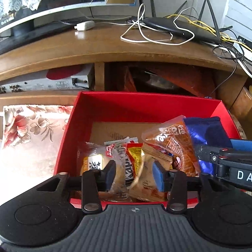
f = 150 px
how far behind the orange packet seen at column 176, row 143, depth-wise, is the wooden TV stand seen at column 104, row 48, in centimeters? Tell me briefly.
The gap is 4.8 cm.
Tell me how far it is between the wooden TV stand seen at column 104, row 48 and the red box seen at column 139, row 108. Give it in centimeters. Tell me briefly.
Around 13.2 cm, point to point.
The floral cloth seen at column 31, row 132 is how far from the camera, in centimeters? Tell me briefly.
Roughly 26.7 cm.
